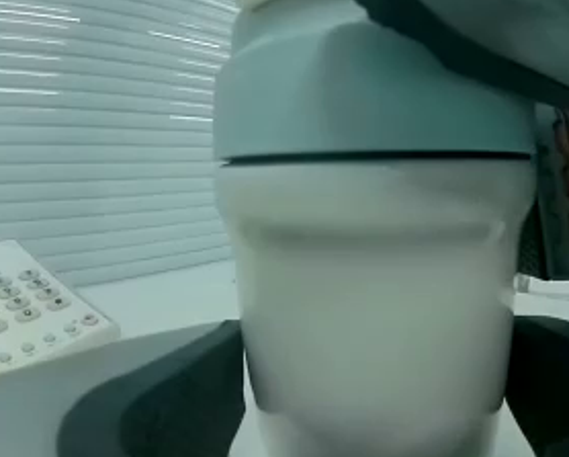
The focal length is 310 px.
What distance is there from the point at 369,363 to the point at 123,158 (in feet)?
1.62

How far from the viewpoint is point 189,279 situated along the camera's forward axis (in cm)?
46.7

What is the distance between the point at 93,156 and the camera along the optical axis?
1.429 ft

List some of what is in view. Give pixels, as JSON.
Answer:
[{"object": "white plastic travel cup", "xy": [369, 269]}]

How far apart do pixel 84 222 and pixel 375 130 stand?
502mm

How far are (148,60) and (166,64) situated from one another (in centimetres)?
3.0

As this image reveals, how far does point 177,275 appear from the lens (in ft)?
1.57

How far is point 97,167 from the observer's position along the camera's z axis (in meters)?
0.44

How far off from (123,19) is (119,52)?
5.3cm

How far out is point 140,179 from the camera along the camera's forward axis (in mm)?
476

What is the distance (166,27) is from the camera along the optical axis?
0.45m

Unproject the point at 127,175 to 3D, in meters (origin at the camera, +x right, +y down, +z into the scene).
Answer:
(-0.240, -0.074, 0.465)

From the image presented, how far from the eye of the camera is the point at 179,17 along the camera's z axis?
1.490ft

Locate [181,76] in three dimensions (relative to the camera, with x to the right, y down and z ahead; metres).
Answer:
(-0.180, -0.240, 0.479)

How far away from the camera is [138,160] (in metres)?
0.47
